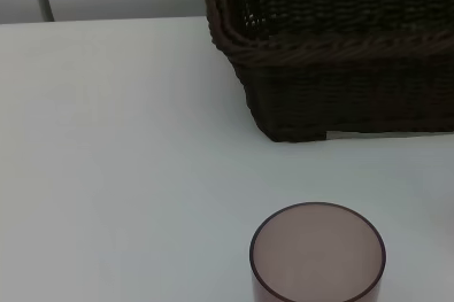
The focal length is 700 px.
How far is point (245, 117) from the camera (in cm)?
57.0
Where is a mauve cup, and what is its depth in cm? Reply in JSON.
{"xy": [318, 291], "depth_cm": 41.3}
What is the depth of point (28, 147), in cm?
53.9
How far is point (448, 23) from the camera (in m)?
0.659
